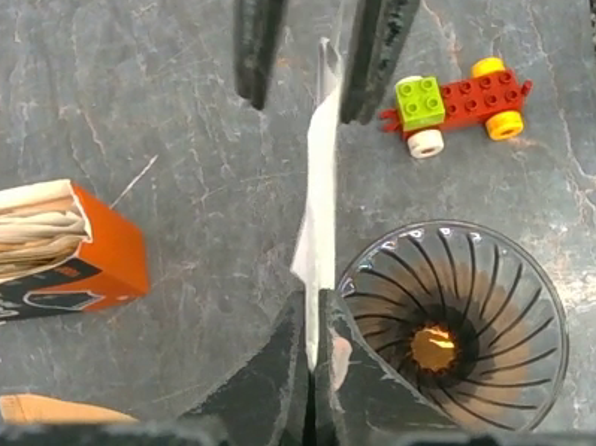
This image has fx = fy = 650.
Give the depth of point (60, 18) relative to the camera. I need it in meters. Digits only.
0.605
distance point (133, 169) and point (45, 45)
I need it in meters. Digits only.
0.156
Point (438, 361) is how far from the camera? I need it in meters. Digits only.
0.358
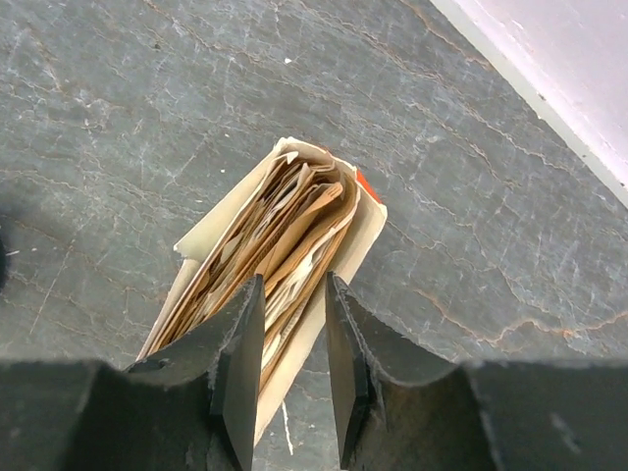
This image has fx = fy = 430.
Give the depth of point (168, 370) relative to the camera. I need it in meters. Digits only.
0.069
distance point (470, 126) and point (553, 341)
I need it in meters. Digits only.
0.188
Point (234, 24) is how far from the camera? I need it in meters. Digits only.
0.308
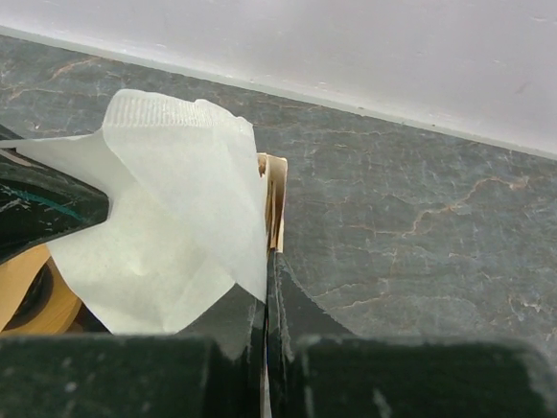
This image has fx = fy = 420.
Give the depth of point (368, 9) relative to the camera. I need it in meters. Digits only.
0.497
distance point (508, 159) and point (328, 199)
I need it in meters. Digits only.
0.265
Point (252, 10) is how far from the camera? I need it in meters. Digits only.
0.538
